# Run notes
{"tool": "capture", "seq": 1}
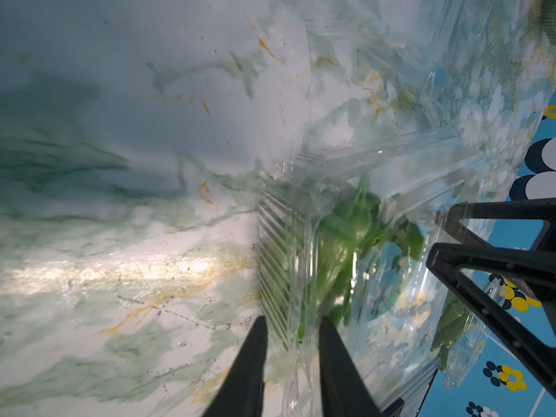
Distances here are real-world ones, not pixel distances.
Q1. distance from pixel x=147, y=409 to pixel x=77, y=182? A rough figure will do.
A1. About 13 cm apart.

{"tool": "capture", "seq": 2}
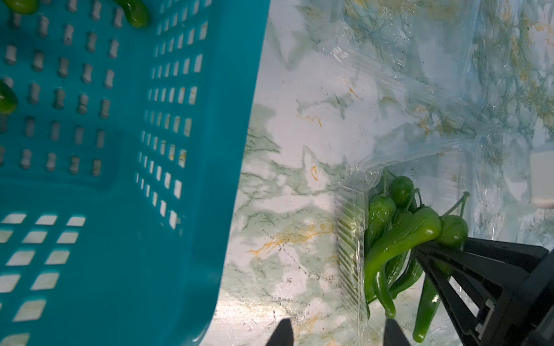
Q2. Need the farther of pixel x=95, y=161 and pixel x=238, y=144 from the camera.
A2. The farther one is pixel x=95, y=161.

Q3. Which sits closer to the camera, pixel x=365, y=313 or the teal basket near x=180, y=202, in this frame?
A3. That's the teal basket near x=180, y=202.

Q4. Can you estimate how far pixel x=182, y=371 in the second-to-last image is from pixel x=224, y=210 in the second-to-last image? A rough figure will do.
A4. About 10 cm.

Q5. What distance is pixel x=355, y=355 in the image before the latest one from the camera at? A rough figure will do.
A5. Roughly 19 cm from the viewpoint.

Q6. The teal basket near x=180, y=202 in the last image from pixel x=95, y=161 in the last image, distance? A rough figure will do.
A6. 10 cm

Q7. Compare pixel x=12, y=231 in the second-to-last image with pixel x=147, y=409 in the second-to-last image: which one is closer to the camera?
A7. Pixel x=12, y=231 in the second-to-last image, by the look of it.

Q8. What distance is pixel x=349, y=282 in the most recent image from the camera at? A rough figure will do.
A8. Maybe 25 cm.

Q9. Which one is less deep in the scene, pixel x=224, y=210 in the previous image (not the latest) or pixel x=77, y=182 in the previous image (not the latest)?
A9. Pixel x=77, y=182 in the previous image (not the latest) is closer.

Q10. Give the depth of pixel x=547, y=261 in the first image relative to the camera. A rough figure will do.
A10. Estimated at 10 cm.

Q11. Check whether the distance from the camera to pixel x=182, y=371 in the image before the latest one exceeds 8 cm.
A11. Yes

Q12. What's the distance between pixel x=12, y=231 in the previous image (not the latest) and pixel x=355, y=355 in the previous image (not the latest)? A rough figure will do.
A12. Straight line: 21 cm.

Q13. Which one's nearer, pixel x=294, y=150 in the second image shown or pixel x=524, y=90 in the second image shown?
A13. I'd say pixel x=294, y=150 in the second image shown.

